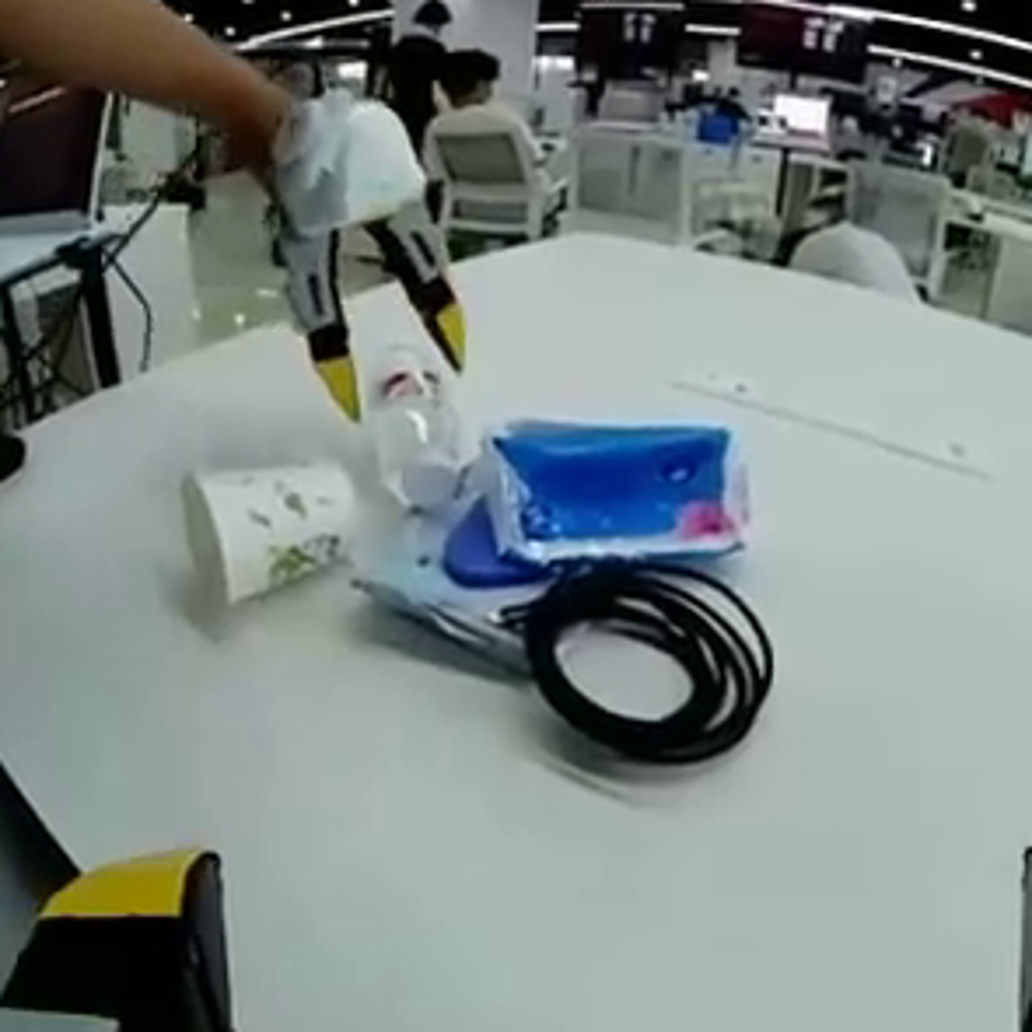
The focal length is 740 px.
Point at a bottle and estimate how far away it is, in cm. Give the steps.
Pixel: (414, 425)
Endpoints: (373, 445), (460, 416)
Span in pixels = √((460 − 373)² + (445 − 416)²) = 92 px
Real span ≈ 5.7 cm
Depth = focal length × real span / span in pixels = 740 × 5.7 / 92 = 45.8 cm
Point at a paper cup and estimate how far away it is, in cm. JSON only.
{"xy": [267, 529], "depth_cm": 33.1}
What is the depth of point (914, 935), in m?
0.226
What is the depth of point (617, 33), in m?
3.011
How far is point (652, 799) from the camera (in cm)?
27.7
